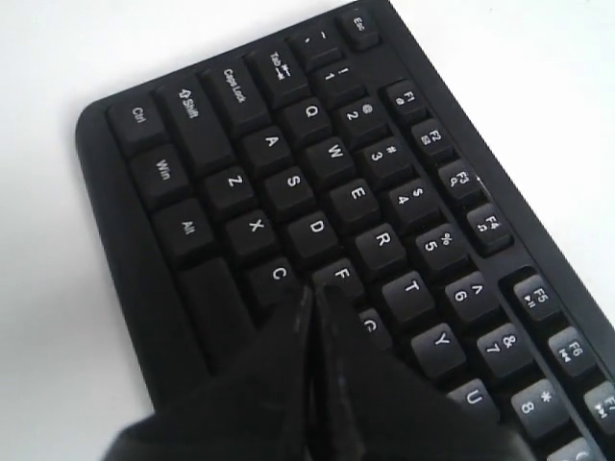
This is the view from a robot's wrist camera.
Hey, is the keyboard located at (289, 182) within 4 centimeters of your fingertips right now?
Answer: Nope
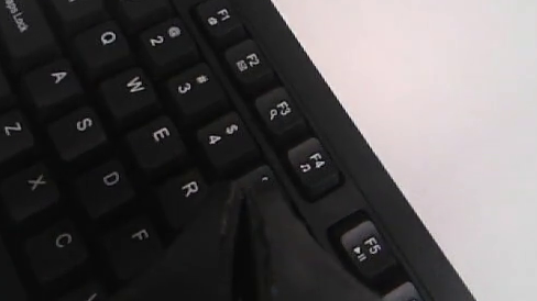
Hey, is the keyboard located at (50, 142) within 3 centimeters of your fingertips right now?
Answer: Nope
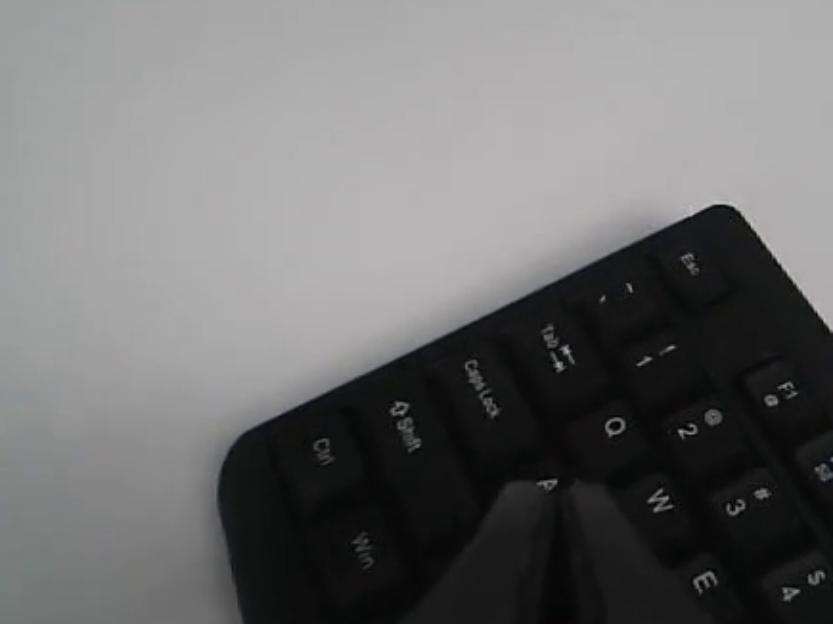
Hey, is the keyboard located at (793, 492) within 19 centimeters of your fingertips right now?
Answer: Yep
